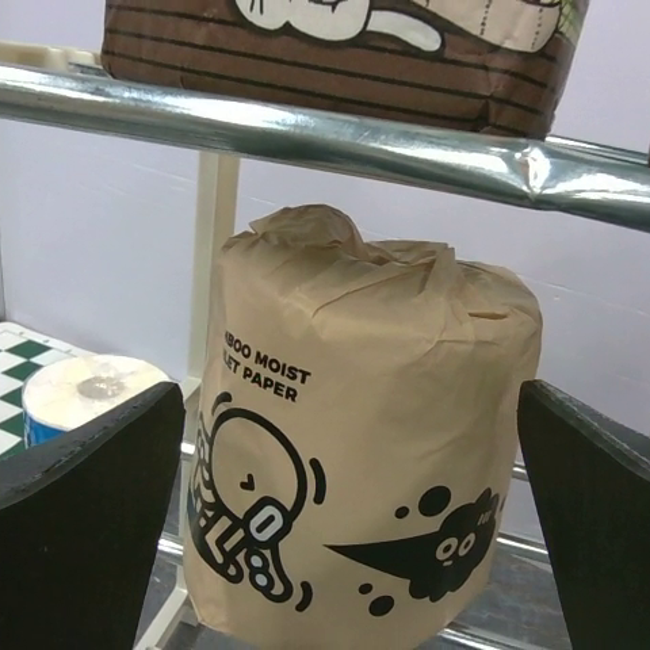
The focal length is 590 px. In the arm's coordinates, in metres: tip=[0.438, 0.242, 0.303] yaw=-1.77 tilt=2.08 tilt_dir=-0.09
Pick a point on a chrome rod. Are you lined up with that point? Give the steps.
Chrome rod: at (536, 175)
Going straight down, the gripper lands at: (351, 394)
Gap right in the picture ≈ 0.019 m
Gap up in the picture ≈ -0.038 m (measured in the arm's xy plane; from this camera angle, the point appears above the landing spot)
Picture right, in the arm's axes = (cos(yaw), sin(yaw)) = (cos(-1.77), sin(-1.77)) = (-0.198, -0.980)
Picture up, in the arm's axes = (-sin(yaw), cos(yaw)) = (0.980, -0.198)
Move = gap right × picture right + gap up × picture up = 0.019 × (-0.198, -0.980) + (-0.038) × (0.980, -0.198) = (-0.041, -0.011) m
New position = tip + move = (0.438, 0.242) + (-0.041, -0.011) = (0.397, 0.231) m
Distance to move = √((-0.041)² + (-0.011)²) = 0.042 m
Lined up (within 0.02 m)? 0.042 ≥ 0.02, so no
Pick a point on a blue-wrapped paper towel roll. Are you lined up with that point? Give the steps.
Blue-wrapped paper towel roll: at (85, 385)
Going straight down, the gripper lands at: (351, 394)
Gap right in the picture ≈ -0.183 m
Gap up in the picture ≈ 0.276 m
Picture right, in the arm's axes = (cos(yaw), sin(yaw)) = (cos(-1.77), sin(-1.77)) = (-0.198, -0.980)
Picture up, in the arm's axes = (-sin(yaw), cos(yaw)) = (0.980, -0.198)
Move = gap right × picture right + gap up × picture up = -0.183 × (-0.198, -0.980) + 0.276 × (0.980, -0.198) = (0.307, 0.125) m
New position = tip + move = (0.438, 0.242) + (0.307, 0.125) = (0.745, 0.367) m
Distance to move = √(0.307² + 0.125²) = 0.331 m
Lined up (within 0.02 m)? 0.331 ≥ 0.02, so no
